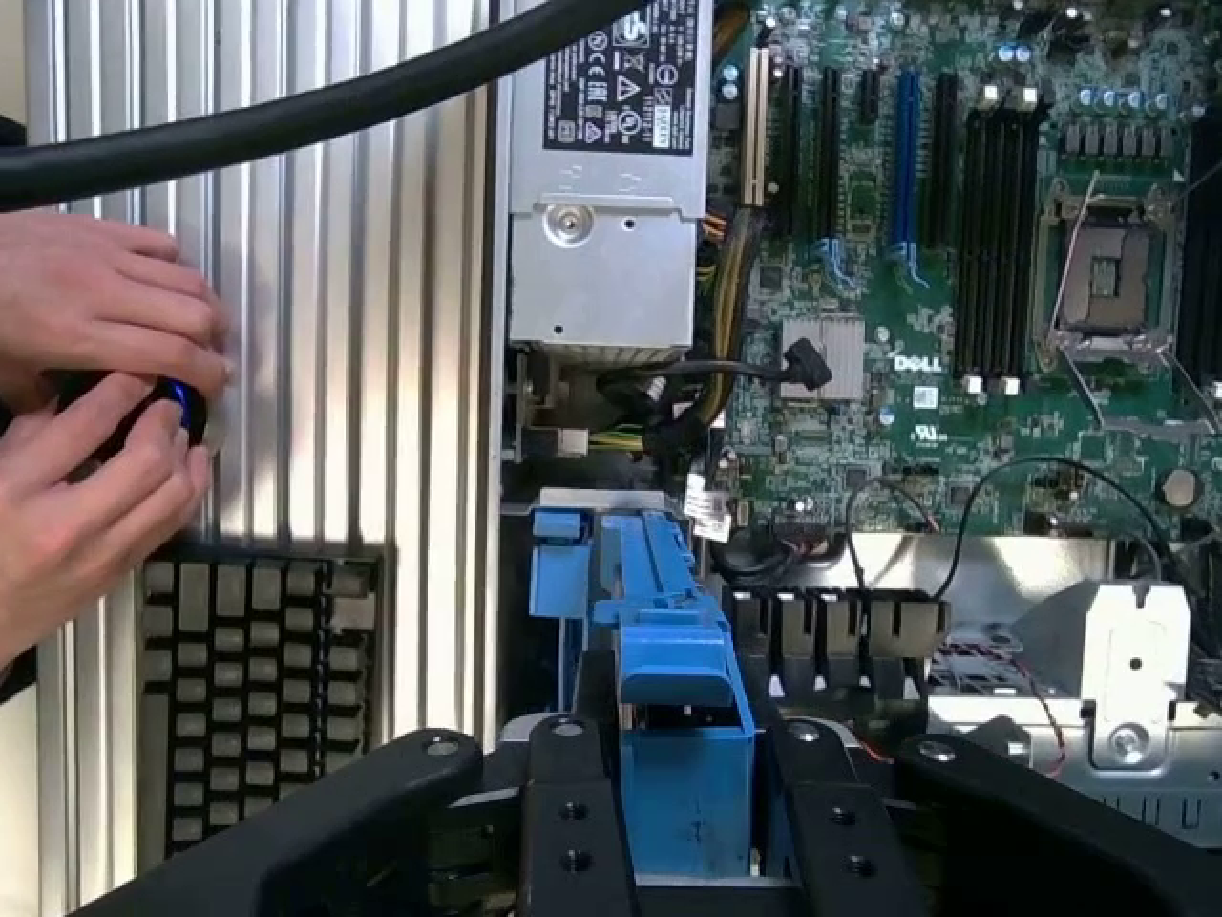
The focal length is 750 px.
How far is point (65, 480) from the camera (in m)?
0.35
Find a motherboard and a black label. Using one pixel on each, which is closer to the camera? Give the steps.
Motherboard: at (995, 195), depth ~ 39.9 cm
Black label: at (621, 86), depth ~ 24.9 cm
Comparison: 24.9 < 39.9
Closer to the camera: black label
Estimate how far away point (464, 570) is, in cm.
42.8
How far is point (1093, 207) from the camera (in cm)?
40.3
